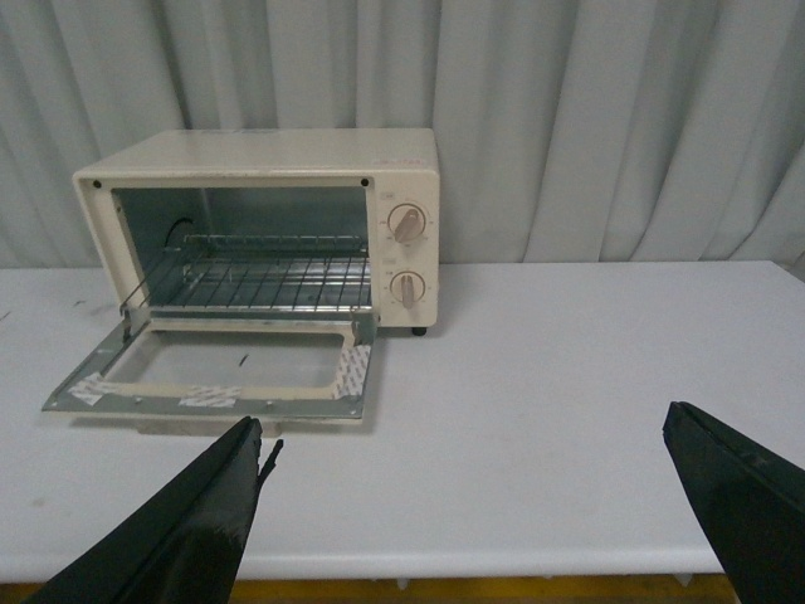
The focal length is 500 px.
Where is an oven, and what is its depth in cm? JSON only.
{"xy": [260, 252], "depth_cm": 68.4}
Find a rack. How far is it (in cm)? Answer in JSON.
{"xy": [214, 271], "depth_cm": 65.7}
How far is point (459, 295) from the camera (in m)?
0.695
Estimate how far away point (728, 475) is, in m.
0.082
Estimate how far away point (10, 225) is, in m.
0.696
